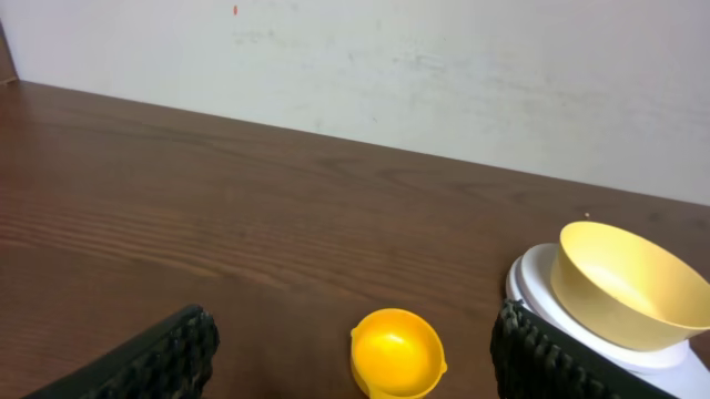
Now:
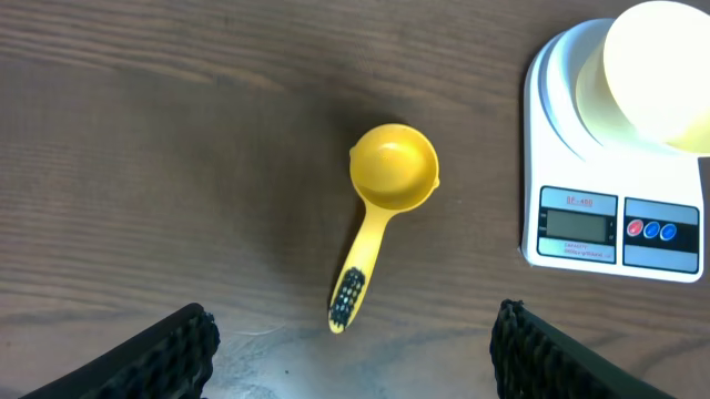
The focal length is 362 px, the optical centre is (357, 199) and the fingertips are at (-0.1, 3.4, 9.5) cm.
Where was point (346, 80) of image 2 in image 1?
[344, 283]
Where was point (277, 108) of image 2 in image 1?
[279, 301]
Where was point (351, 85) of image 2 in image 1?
[348, 287]
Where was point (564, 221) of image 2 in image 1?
out of view
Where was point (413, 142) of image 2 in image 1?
[414, 328]
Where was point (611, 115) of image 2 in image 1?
[590, 296]
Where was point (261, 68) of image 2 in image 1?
[267, 269]
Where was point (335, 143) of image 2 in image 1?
[333, 334]
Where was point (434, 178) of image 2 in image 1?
[440, 363]
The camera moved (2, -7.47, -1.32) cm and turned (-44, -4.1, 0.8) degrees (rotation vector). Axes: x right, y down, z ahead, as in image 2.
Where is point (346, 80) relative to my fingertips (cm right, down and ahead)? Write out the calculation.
In image 1: (344, 283)
Lens distortion: small
With the camera's turn undone = (344, 283) rotated by (44, 4.1, -0.8) degrees = (370, -18)
Disparity in y = -18 - 80 = -98 px
Pixels from centre = -18 - 199 = -217 px
Depth = (focal length × move down - pixels from centre × move ahead) / disparity = (362 × (-7.47) - (-217) × (-1.32)) / (-98) = (-2704.14 - 286.44) / (-98) = -2990.58 / (-98) = 30.5 cm
Right of the camera = (x - centre x) × depth / focal length = (346 - 357) × 30.5 / 362 = -0.9 cm
Down from the camera = (y - centre y) × depth / focal length = (80 - 199) × 30.5 / 362 = -10.0 cm
From the fingertips = (right, down, depth) - fingertips = (-0.9, -10.0, 30.5) - (-0.1, 3.4, 9.5) = (-0.8, -13.4, 21.0) cm
Would the fingertips close on that exact spot? no
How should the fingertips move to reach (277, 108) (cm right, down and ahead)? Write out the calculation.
In image 1: (279, 301)
Lens distortion: small
With the camera's turn undone = (279, 301) rotated by (44, 4.1, -0.8) degrees = (301, 6)
Disparity in y = 6 - 108 = -102 px
Pixels from centre = 6 - 199 = -193 px
Depth = (focal length × move down - pixels from centre × move ahead) / disparity = (362 × (-7.47) - (-193) × (-1.32)) / (-102) = (-2704.14 - 254.76) / (-102) = -2958.9 / (-102) = 29.0 cm
Right of the camera = (x - centre x) × depth / focal length = (277 - 357) × 29.0 / 362 = -6.4 cm
Down from the camera = (y - centre y) × depth / focal length = (108 - 199) × 29.0 / 362 = -7.3 cm
From the fingertips = (right, down, depth) - fingertips = (-6.4, -7.3, 29.0) - (-0.1, 3.4, 9.5) = (-6.3, -10.7, 19.5) cm
Would the fingertips close on that exact spot? no
